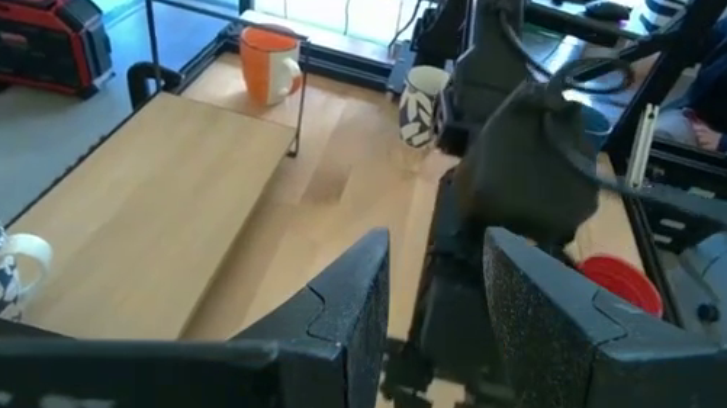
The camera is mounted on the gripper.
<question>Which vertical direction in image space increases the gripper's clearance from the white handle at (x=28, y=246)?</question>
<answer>up</answer>
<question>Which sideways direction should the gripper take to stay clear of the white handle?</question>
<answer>right</answer>
